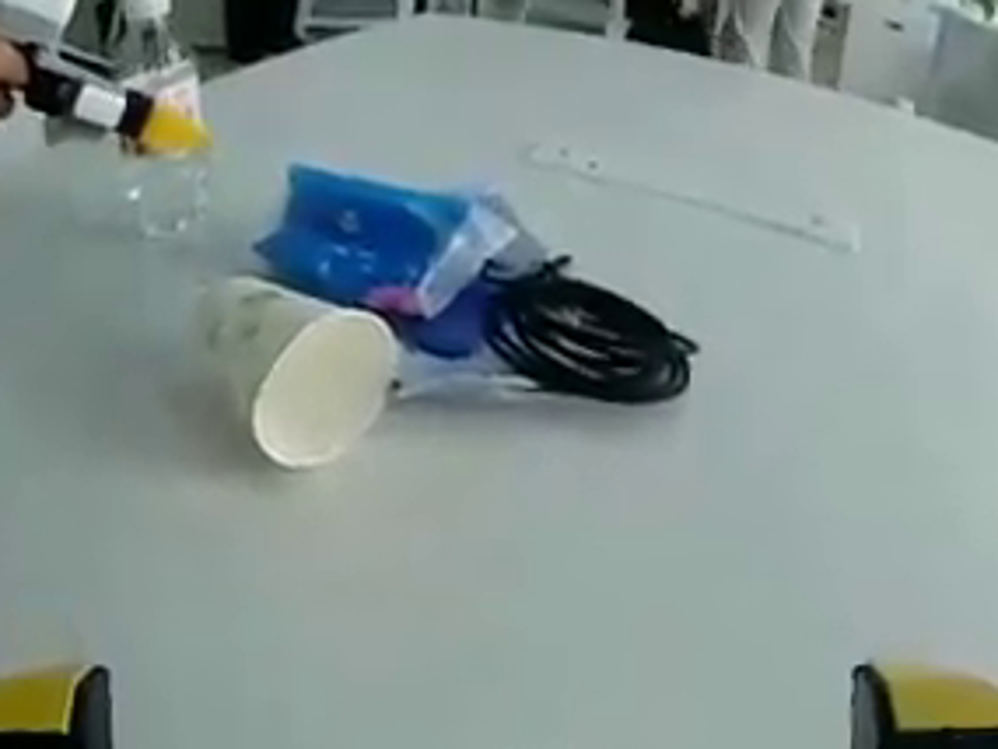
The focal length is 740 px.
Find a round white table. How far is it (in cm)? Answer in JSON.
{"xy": [817, 477], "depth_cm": 32.6}
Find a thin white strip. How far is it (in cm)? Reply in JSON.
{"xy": [695, 197], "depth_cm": 58.5}
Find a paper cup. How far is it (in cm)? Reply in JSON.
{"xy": [288, 376], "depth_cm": 29.8}
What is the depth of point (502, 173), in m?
0.61
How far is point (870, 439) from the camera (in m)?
0.35
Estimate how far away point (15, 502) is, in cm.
28.7
